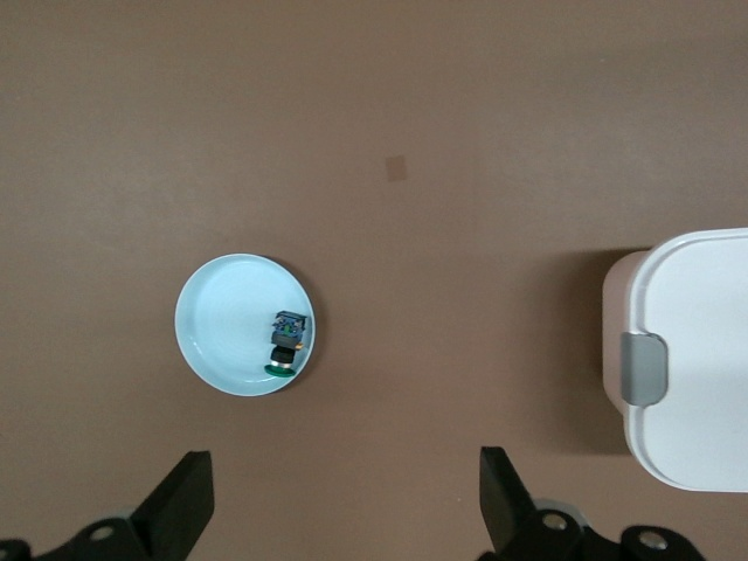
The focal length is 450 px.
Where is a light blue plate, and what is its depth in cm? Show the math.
Location: (216, 311)
Edge pixels: (244, 254), (244, 395)
Apparent span = 395 - 254 = 141 px
Actual span ≈ 18.3 cm
Depth = focal length × actual span / apparent span = 450 × 18.3 / 141 = 58.4 cm
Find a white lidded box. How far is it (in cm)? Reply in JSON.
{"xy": [701, 351], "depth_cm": 39.0}
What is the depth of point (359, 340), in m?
0.579
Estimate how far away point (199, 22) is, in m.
0.559
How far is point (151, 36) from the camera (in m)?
0.567
